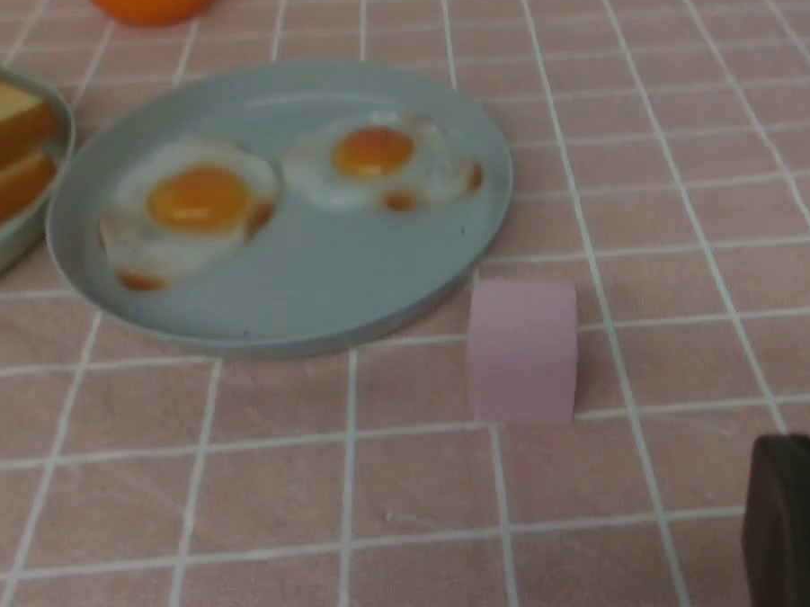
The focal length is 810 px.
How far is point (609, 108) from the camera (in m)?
0.404
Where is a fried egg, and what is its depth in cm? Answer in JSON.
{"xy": [196, 194], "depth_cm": 34.3}
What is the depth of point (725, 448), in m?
0.265
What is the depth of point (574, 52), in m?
0.444
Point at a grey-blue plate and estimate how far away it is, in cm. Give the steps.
Pixel: (335, 275)
Edge pixels: (48, 209), (506, 209)
Apparent span = 506 - 48 = 458 px
Physical span ≈ 18.2 cm
Distance = focal length · physical span / apparent span = 810 · 18.2 / 458 = 32.2 cm
